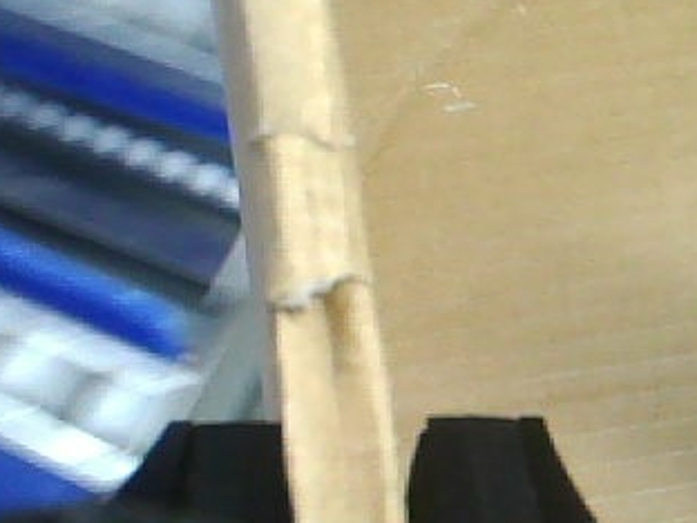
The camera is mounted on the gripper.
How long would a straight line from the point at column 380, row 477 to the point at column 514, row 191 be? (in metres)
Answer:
My estimate is 0.221 m.
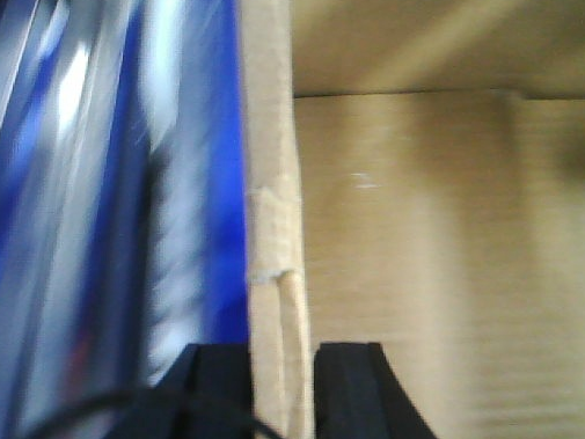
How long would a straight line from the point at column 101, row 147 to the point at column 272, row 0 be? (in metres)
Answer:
My estimate is 0.363 m.
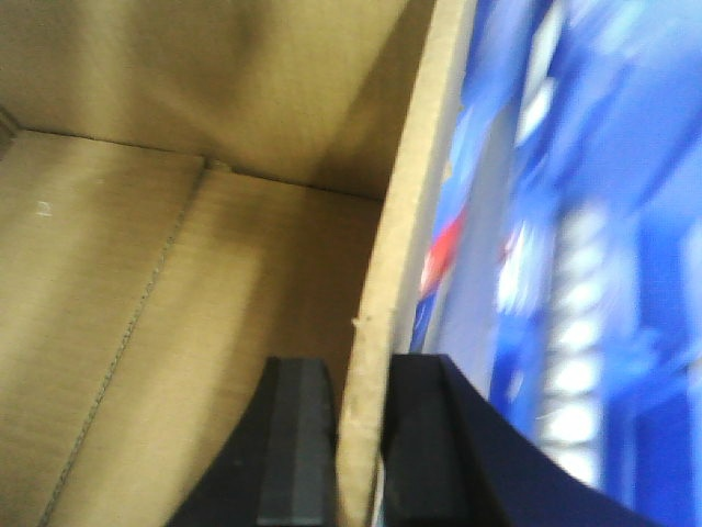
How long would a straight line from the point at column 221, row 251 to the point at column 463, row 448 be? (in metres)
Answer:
My estimate is 0.274 m.
